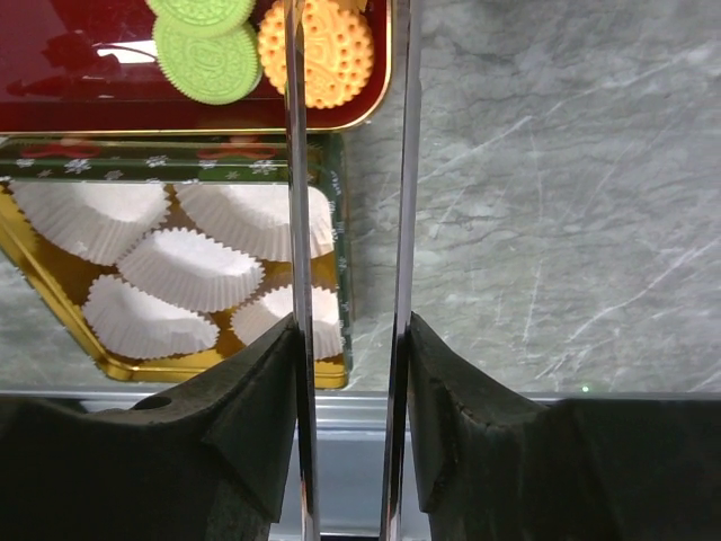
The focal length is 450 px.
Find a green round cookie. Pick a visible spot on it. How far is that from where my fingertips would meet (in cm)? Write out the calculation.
Where the fingertips would meet: pixel (352, 323), depth ~ 14.9 cm
Green round cookie: pixel (214, 70), depth ~ 19.3 cm
Forward = object depth - fingertip depth = 19.3 - 14.9 = 4.4 cm
Right of the fingertips ~ -6.2 cm
Down from the fingertips ~ -10.5 cm
Straight-line distance = sqrt(forward**2 + right**2 + down**2) = sqrt(4.4**2 + (-6.2)**2 + (-10.5)**2) = 13.0 cm
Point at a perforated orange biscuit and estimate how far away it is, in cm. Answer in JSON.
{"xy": [339, 40], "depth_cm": 18.0}
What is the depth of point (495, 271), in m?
0.292
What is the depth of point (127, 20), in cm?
18.9
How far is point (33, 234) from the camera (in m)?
0.240
